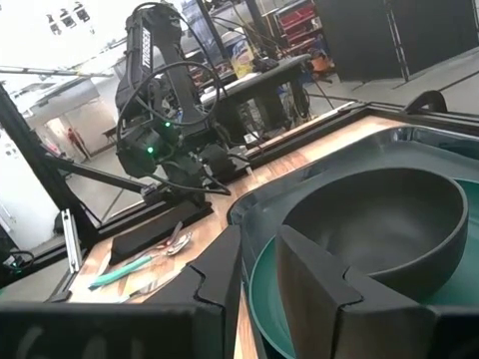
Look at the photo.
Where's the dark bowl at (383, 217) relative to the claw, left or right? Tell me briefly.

For the dark bowl, it's right.

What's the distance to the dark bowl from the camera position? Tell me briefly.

324 millimeters from the camera.

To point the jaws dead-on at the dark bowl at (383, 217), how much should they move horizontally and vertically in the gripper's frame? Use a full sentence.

It's 147 millimeters right and 93 millimeters down in the gripper's frame.

